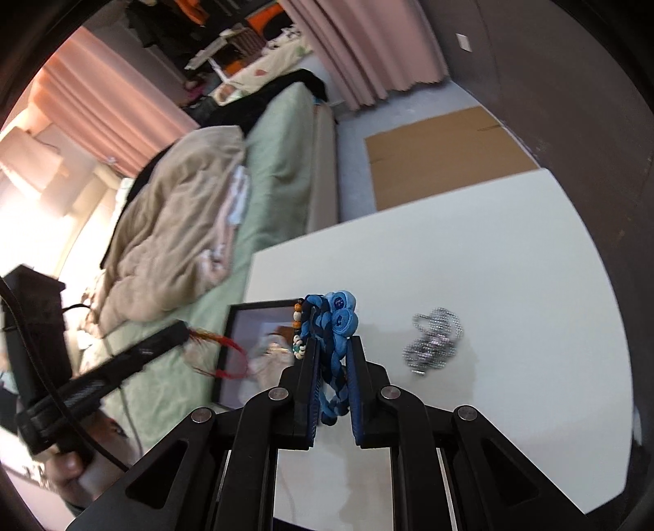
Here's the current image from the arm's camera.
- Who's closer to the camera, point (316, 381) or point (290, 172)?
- point (316, 381)
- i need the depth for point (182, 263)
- approx. 0.419 metres
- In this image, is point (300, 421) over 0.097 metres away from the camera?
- no
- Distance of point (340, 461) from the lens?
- approx. 0.191 metres
